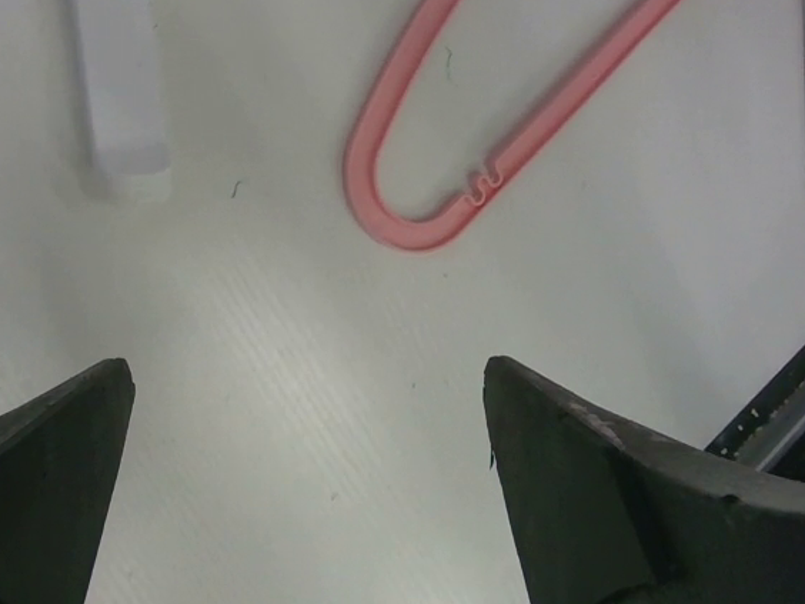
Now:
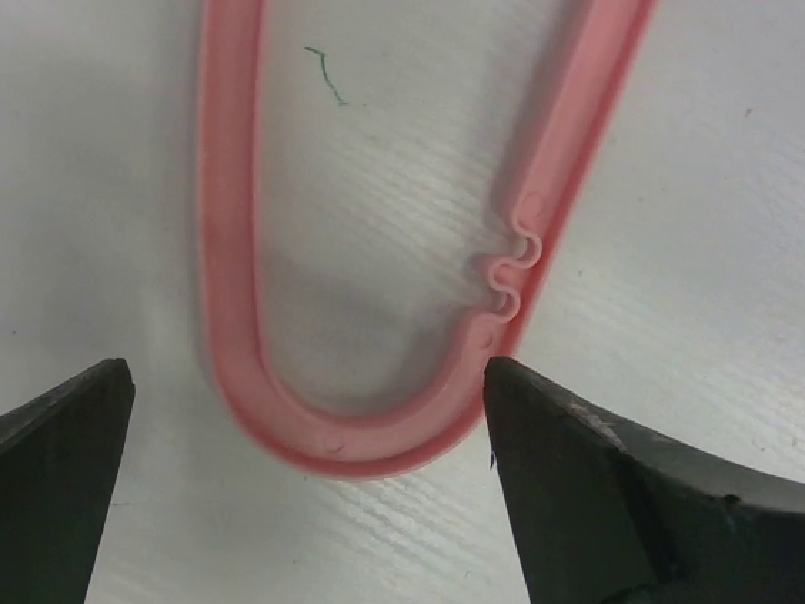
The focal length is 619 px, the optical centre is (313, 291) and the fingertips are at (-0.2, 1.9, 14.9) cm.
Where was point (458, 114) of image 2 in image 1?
[495, 102]
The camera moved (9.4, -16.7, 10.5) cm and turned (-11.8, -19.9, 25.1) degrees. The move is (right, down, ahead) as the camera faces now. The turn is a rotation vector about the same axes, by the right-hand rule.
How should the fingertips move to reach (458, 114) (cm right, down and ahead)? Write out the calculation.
In image 1: (495, 102)
Lens distortion: small
Without the rotation = (495, 102) rotated by (11.8, 19.9, -25.1) degrees = (629, -228)
Disparity in y = -228 - 114 = -342 px
Pixels from centre = -228 - 291 = -519 px
Depth = (focal length * move down - pixels from centre * move ahead) / disparity = (619 * (-16.7) - (-519) * 10.5) / (-342) = (-10337.3 - (-5449.5)) / (-342) = -4887.8 / (-342) = 14.3 cm
Right of the camera = (x - centre x) * depth / focal length = (458 - 313) * 14.3 / 619 = 3.3 cm
Down from the camera = (y - centre y) * depth / focal length = (114 - 291) * 14.3 / 619 = -4.1 cm
From the fingertips = (right, down, depth) - fingertips = (3.3, -4.1, 14.3) - (-0.2, 1.9, 14.9) = (3.5, -6.0, -0.6) cm
Would the fingertips close on that exact spot? no
